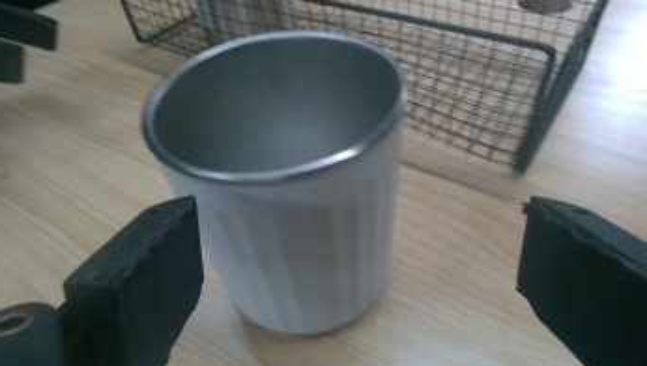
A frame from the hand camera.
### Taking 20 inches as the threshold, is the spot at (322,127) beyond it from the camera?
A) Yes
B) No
B) No

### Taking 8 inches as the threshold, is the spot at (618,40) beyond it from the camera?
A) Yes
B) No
A) Yes

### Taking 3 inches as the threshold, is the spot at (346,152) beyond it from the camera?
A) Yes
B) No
A) Yes

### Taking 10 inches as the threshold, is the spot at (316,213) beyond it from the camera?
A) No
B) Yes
A) No

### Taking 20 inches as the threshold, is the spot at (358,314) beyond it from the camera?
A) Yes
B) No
B) No

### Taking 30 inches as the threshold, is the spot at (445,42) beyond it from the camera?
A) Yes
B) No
B) No

